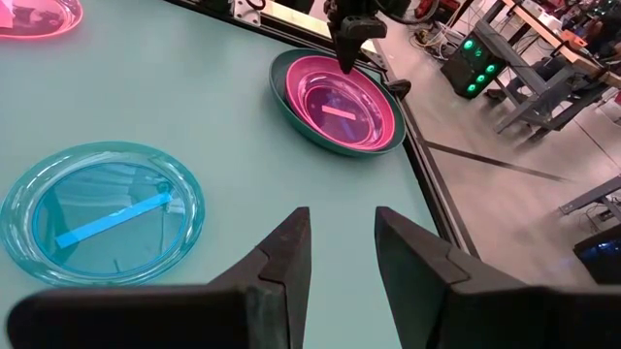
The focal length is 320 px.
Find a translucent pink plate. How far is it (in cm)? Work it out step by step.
Location: (337, 101)
Opposite edges: (287, 72), (393, 135)
Apparent size = √((393 - 287)² + (135 - 72)²) = 123 px
Real size ≈ 19.9 cm
Depth = focal length × real size / apparent size = 320 × 19.9 / 123 = 51.8 cm
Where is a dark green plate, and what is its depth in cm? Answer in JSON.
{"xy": [287, 57], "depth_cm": 53.9}
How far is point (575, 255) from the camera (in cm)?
248.4
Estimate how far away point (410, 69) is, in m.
3.336
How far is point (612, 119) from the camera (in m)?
5.164
